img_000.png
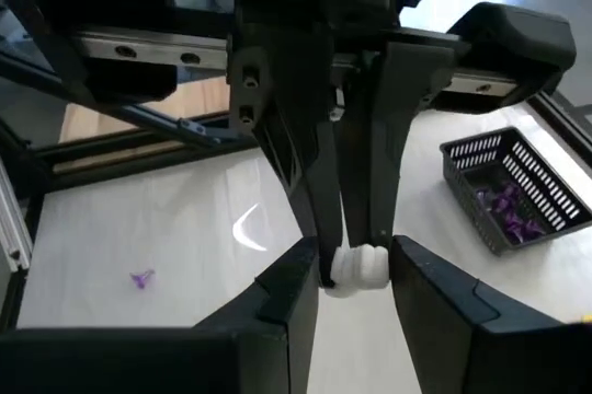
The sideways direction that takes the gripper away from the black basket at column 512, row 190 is left.
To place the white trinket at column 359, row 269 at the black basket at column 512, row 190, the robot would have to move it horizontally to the right in the image.
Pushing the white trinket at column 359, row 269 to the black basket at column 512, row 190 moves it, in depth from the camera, farther
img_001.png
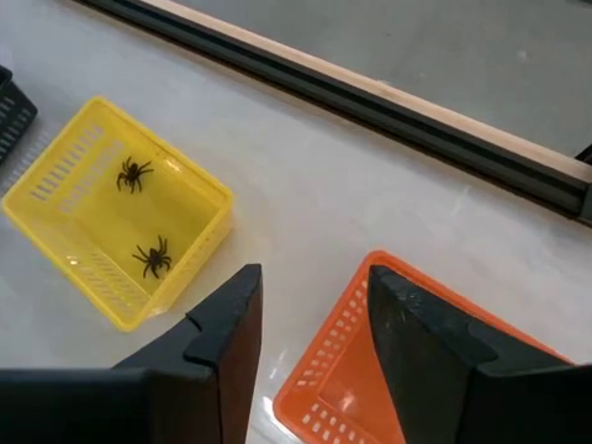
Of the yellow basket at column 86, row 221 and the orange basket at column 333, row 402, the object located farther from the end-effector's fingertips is the yellow basket.
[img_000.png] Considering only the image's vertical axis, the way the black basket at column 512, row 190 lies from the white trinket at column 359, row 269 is up.
